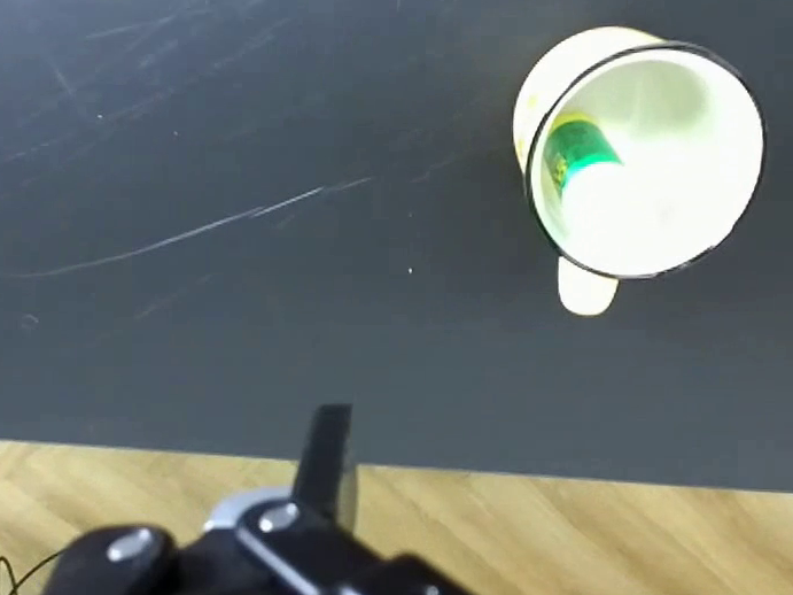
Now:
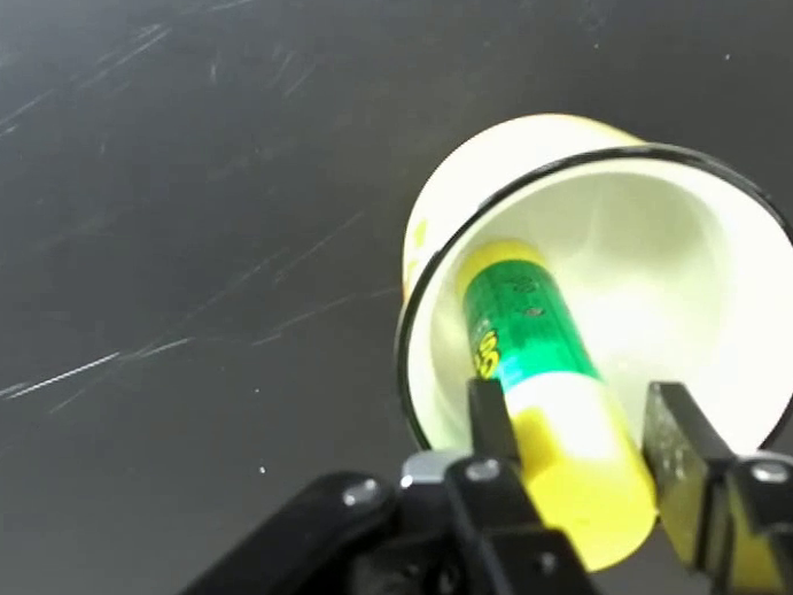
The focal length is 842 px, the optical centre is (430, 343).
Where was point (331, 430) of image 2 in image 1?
[457, 243]
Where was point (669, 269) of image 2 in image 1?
[685, 128]
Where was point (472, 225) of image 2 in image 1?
[565, 95]
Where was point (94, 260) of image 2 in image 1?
[314, 124]
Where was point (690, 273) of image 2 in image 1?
[697, 129]
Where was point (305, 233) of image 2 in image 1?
[449, 107]
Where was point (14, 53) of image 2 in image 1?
out of view
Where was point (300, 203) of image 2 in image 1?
[447, 87]
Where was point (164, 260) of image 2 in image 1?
[358, 124]
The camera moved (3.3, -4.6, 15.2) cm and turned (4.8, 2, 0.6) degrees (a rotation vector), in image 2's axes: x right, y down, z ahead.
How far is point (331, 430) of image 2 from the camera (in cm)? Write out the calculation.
In image 1: (457, 243)
Lens distortion: small
Corrected for the turn = (457, 243) rotated by (-4.8, -2, -0.6) degrees = (427, 314)
Parallax in y = 314 − 430 = -116 px
Pixels from centre = 314 − 343 = -29 px
Depth = (focal length × move down − pixels from centre × move ahead) ÷ parallax = (842 × (-4.6) − (-29) × 15.2) ÷ (-116) = (-3873.2 − (-440.8)) ÷ (-116) = -3432.4 ÷ (-116) = 29.6 cm
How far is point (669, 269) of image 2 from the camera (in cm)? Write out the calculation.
In image 1: (685, 128)
Lens distortion: small
Corrected for the turn = (685, 128) rotated by (-4.8, -2, -0.6) degrees = (647, 201)
Parallax in y = 201 − 269 = -68 px
Pixels from centre = 201 − 343 = -142 px
Depth = (focal length × move down − pixels from centre × move ahead) ÷ parallax = (842 × (-4.6) − (-142) × 15.2) ÷ (-68) = (-3873.2 − (-2158.4)) ÷ (-68) = -1714.8 ÷ (-68) = 25.2 cm
